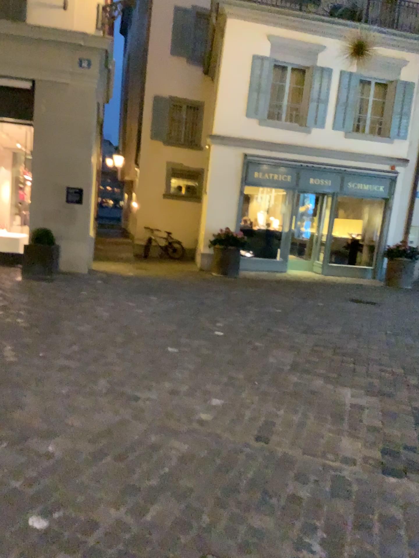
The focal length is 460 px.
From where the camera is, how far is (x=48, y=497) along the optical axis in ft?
6.46

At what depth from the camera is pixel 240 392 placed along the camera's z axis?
342cm

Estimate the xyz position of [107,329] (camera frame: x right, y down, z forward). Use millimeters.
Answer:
(-1030, 570, 4688)

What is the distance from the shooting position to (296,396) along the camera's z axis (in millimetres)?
3426

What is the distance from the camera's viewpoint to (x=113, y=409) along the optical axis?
9.55ft

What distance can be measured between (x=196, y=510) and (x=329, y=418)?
1392 millimetres

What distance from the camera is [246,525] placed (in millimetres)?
1941

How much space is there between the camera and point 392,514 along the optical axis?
2119 mm

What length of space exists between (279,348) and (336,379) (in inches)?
31.9

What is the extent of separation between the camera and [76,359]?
376 centimetres

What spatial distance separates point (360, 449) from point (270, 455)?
22.6 inches

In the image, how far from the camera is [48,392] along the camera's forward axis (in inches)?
121

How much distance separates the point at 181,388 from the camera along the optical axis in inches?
134

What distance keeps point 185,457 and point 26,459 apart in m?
0.79

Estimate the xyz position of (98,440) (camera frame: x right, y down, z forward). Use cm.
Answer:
(-60, 90, 250)

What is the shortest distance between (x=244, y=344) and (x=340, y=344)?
3.61 ft

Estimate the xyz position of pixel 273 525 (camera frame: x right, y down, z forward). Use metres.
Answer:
(0.27, 1.07, 1.96)
